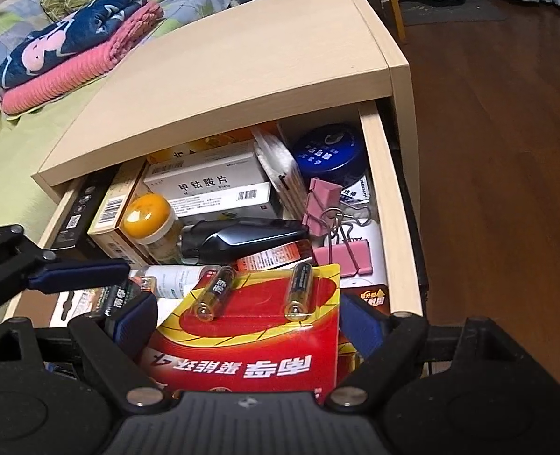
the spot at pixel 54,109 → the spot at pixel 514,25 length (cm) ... 180.4
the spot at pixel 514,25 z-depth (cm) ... 111.7
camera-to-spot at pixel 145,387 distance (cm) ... 5.9
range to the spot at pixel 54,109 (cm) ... 69.5
